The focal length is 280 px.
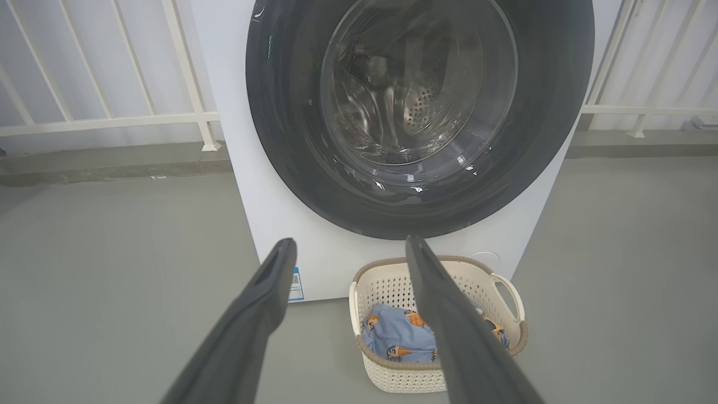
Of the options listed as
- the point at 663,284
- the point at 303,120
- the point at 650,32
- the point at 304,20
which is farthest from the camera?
the point at 650,32

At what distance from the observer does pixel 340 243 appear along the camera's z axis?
52.6 centimetres

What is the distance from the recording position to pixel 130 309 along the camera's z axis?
601 mm

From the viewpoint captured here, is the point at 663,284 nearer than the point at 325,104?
No

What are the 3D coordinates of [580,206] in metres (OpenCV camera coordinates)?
(0.784, 0.033, 0.964)

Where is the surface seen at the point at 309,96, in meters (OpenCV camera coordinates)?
(-0.069, -0.141, 0.386)

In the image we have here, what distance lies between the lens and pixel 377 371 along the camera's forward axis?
1.367ft

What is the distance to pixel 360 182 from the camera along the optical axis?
459 mm

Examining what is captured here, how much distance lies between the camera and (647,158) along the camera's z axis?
133.1cm

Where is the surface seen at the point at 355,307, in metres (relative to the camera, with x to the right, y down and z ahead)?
(-0.005, 0.188, 0.472)

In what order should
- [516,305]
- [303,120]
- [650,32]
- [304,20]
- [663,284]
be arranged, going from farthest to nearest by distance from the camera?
[650,32] → [663,284] → [516,305] → [303,120] → [304,20]

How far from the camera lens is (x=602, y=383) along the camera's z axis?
1.554 feet

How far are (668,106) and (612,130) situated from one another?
241mm

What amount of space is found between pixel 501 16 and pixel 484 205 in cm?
28.1

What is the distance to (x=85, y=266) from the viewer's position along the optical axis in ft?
2.318

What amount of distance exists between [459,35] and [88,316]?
2.981 feet

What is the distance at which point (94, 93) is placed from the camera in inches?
37.27

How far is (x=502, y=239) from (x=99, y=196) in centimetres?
134.9

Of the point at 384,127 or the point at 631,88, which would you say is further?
the point at 631,88

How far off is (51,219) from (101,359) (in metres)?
0.696

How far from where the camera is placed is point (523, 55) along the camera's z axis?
1.243 ft

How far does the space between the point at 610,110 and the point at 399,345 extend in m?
1.598
